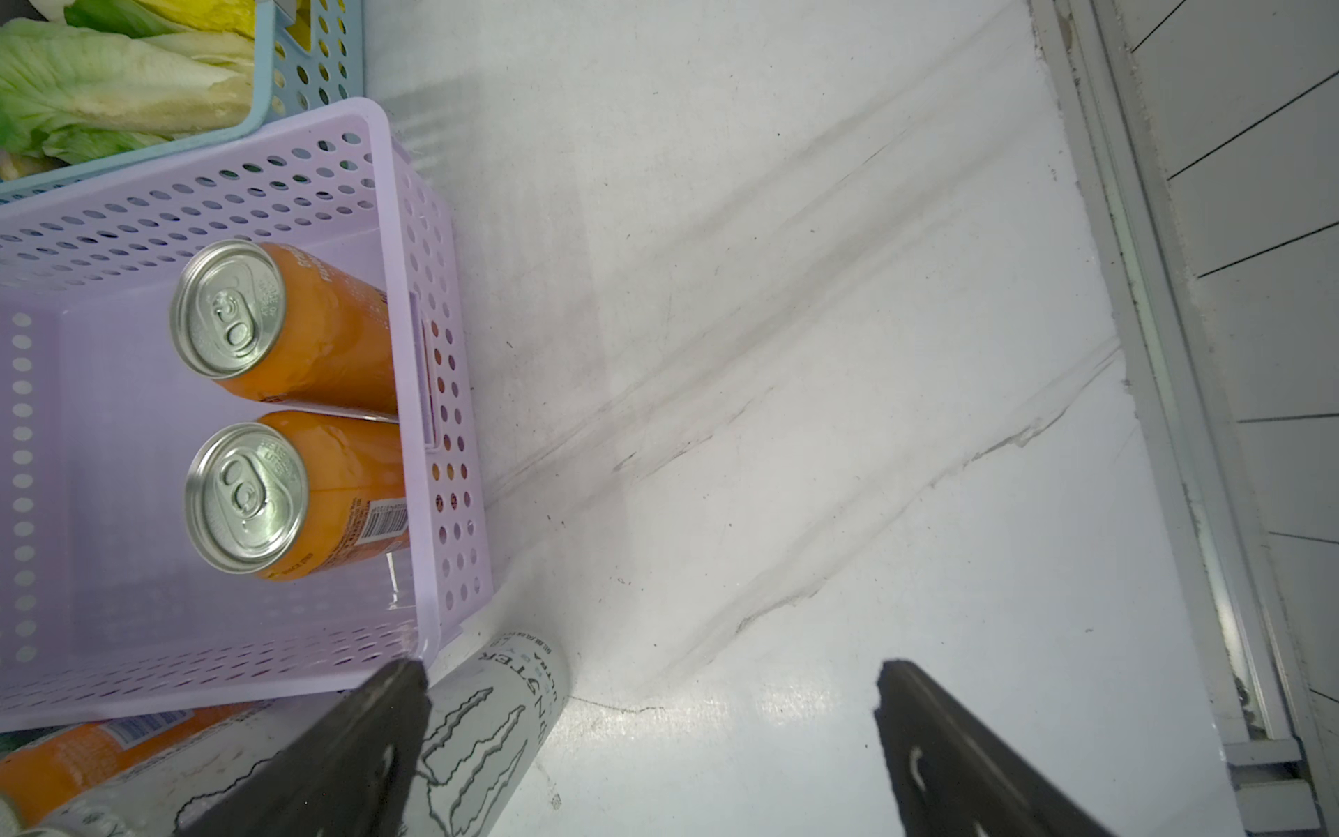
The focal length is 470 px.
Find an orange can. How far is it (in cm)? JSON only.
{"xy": [281, 326], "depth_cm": 18.6}
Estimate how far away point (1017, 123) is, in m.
0.265
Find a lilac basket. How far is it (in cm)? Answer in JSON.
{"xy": [132, 632], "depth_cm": 30.9}
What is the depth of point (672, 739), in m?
0.261
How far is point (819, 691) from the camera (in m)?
0.253
